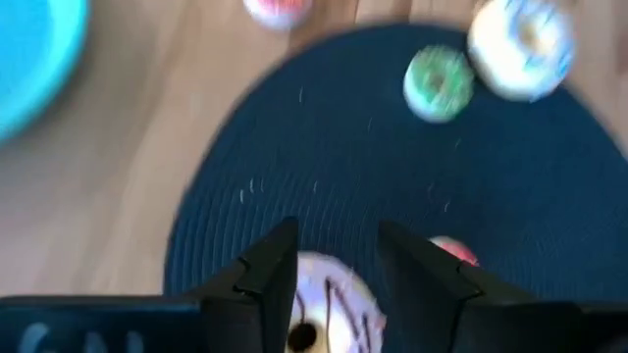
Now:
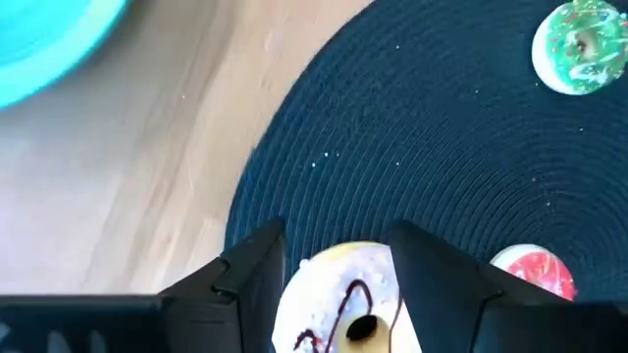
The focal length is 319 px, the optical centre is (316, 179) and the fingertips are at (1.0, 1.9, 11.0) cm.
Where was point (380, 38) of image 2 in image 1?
[289, 90]
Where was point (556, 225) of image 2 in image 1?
[458, 220]
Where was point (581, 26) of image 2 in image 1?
[435, 68]
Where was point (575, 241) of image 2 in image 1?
[476, 231]
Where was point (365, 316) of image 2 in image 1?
[300, 325]
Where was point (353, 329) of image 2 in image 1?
[293, 339]
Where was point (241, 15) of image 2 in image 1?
[168, 79]
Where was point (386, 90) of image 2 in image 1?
[297, 129]
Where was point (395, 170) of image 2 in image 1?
[313, 194]
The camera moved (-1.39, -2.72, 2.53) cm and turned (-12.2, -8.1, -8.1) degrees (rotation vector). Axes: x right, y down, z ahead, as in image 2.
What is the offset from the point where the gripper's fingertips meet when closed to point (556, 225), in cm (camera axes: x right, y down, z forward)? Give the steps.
Same point in image 1: (458, 220)
Lens distortion: small
With the camera's turn undone = (458, 220) rotated by (12.2, 8.1, 8.1) degrees = (511, 177)
Disparity in y = 177 - 225 = -48 px
Pixels from centre = 177 - 179 = -2 px
Depth = (focal length * move down - pixels from centre * move ahead) / disparity = (319 * (-2.72) - (-2) * 2.53) / (-48) = (-867.68 - (-5.06)) / (-48) = -862.62 / (-48) = 18.0 cm
Right of the camera ~ 13.8 cm
Down from the camera ~ 2.6 cm
Offset = (right, down, depth) - fingertips = (13.8, 2.6, 18.0) - (1.0, 1.9, 11.0) = (12.8, 0.7, 7.0) cm
If I closed now, would that point be between the fingertips? no
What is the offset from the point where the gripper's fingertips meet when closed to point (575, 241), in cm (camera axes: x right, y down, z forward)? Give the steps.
Same point in image 1: (476, 231)
Lens distortion: small
With the camera's turn undone = (476, 231) rotated by (12.2, 8.1, 8.1) degrees = (528, 191)
Disparity in y = 191 - 241 = -50 px
Pixels from centre = 191 - 179 = 12 px
Depth = (focal length * move down - pixels from centre * move ahead) / disparity = (319 * (-2.72) - 12 * 2.53) / (-50) = (-867.68 - 30.36) / (-50) = -898.04 / (-50) = 18.0 cm
Right of the camera ~ 14.9 cm
Down from the camera ~ 3.6 cm
Offset = (right, down, depth) - fingertips = (14.9, 3.6, 18.0) - (1.0, 1.9, 11.0) = (13.9, 1.7, 7.0) cm
If I closed now, would that point be between the fingertips? no
